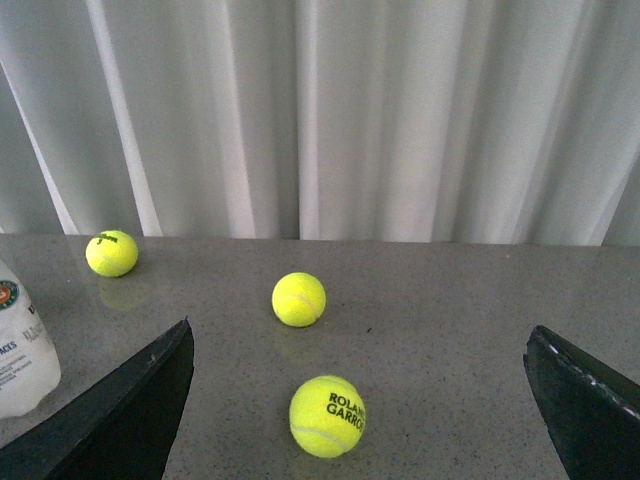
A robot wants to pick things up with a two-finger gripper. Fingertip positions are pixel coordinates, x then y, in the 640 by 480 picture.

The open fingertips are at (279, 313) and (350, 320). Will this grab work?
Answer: No

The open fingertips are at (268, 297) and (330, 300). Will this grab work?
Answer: Yes

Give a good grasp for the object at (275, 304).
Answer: [[266, 296], [332, 305]]

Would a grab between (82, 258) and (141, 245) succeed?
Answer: Yes

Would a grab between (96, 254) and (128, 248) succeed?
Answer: No

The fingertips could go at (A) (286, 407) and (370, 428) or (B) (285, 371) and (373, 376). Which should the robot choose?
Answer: A

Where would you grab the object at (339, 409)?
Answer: [[278, 416], [377, 420]]

